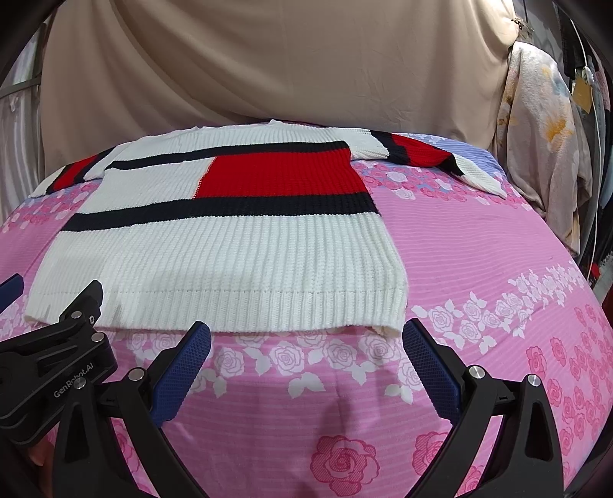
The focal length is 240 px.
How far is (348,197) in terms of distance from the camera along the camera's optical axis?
0.893ft

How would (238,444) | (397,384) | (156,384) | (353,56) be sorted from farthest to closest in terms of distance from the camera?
1. (353,56)
2. (397,384)
3. (238,444)
4. (156,384)

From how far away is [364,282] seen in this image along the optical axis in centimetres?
17.5

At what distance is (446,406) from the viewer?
0.063 m

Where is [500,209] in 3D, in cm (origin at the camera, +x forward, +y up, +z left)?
(34.1, 9.3, -37.5)

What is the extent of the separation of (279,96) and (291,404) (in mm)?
582

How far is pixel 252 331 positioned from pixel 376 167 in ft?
1.124

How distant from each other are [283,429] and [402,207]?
275 millimetres

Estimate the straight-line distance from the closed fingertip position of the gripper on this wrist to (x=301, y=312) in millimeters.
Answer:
27

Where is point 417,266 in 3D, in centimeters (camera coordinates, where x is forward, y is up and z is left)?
(20.5, -0.9, -10.2)

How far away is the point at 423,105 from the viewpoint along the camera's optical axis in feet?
1.554

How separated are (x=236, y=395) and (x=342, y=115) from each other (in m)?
0.599

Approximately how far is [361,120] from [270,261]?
50.7cm

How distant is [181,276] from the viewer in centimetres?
17.0

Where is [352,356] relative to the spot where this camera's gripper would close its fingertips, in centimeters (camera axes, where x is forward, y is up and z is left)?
(0.8, -2.6, -2.7)

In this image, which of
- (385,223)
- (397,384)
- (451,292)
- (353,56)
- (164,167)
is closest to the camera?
(397,384)

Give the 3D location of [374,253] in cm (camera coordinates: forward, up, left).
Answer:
(20.0, 0.3, -5.8)

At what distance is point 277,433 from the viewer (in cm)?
10.0

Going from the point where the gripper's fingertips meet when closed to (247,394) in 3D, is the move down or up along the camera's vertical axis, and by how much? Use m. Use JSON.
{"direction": "down", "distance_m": 0.041}

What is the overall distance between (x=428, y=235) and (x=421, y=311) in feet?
0.373

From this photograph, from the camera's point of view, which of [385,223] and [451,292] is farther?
[385,223]

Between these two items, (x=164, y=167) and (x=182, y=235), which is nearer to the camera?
(x=182, y=235)

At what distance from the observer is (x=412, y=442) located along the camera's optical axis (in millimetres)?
94

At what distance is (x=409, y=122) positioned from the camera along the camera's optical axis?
20.10 inches

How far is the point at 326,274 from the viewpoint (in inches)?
7.11

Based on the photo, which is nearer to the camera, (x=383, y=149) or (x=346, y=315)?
(x=346, y=315)

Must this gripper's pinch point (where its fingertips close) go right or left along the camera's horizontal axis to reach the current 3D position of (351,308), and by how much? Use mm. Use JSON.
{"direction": "right", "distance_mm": 29}
